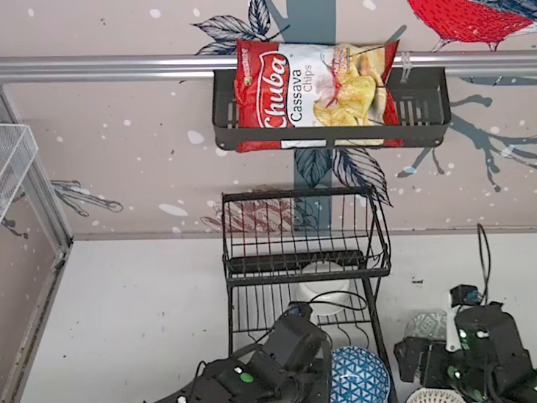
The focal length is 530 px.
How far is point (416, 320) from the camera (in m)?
0.976
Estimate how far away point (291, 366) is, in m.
0.661
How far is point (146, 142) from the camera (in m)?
1.099
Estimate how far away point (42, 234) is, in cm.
121.2
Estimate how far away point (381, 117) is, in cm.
89.9
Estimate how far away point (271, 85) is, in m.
0.888
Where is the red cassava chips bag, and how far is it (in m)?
(277, 85), 0.888 m
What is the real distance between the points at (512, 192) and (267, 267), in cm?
57.7
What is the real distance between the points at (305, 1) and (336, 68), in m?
0.137
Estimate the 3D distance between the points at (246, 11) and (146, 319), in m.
0.604
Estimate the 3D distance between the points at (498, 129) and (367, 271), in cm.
48.6
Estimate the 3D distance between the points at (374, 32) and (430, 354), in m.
0.575
